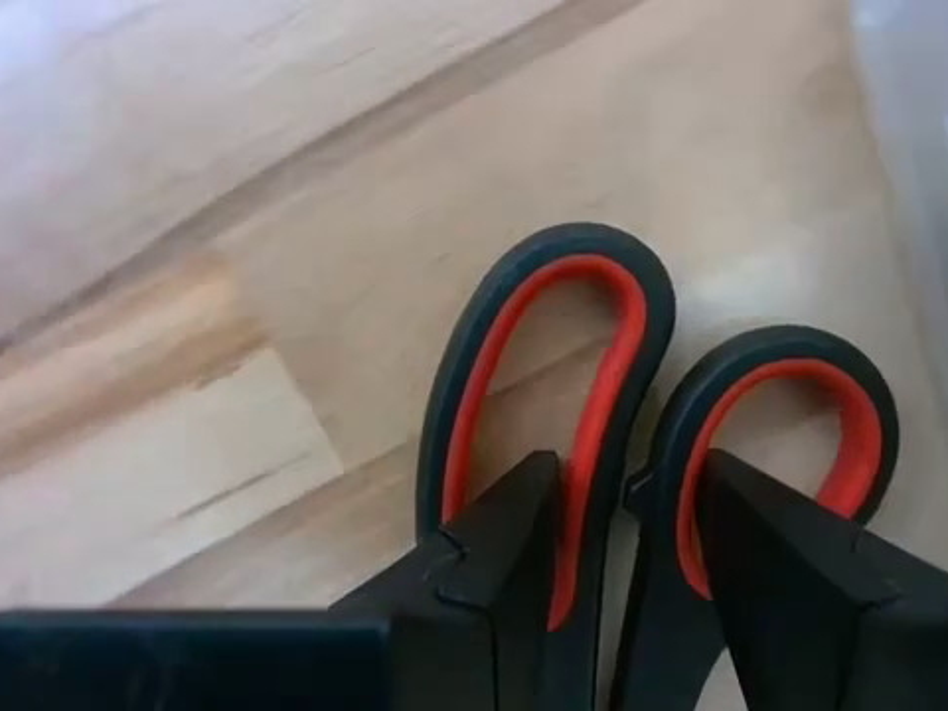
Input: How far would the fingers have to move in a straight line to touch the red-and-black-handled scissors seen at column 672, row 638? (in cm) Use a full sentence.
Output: Measured at the fingertips, my distance to the red-and-black-handled scissors seen at column 672, row 638 is 2.8 centimetres.
